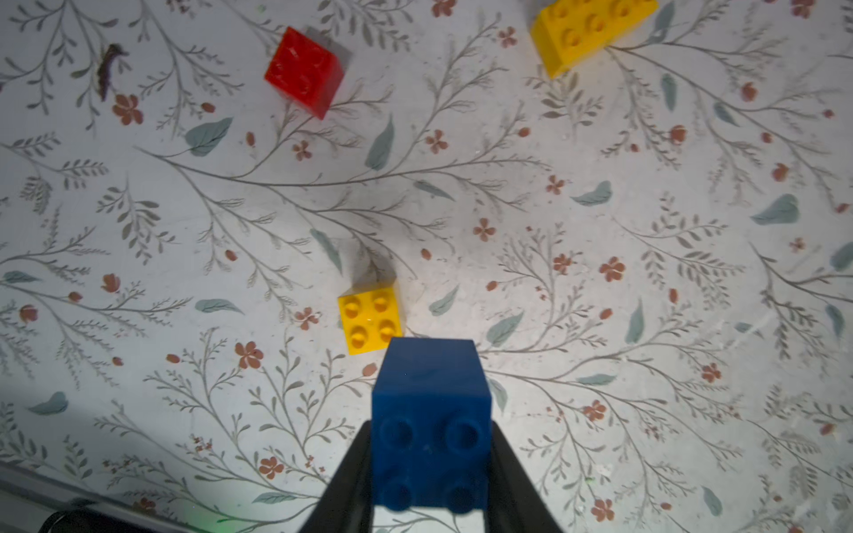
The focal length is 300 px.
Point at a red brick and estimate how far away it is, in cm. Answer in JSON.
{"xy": [304, 71], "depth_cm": 17.0}
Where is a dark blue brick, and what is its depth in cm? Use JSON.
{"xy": [430, 382], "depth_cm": 8.5}
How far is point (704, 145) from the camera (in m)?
0.20
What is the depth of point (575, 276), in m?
0.21
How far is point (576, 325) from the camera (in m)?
0.21
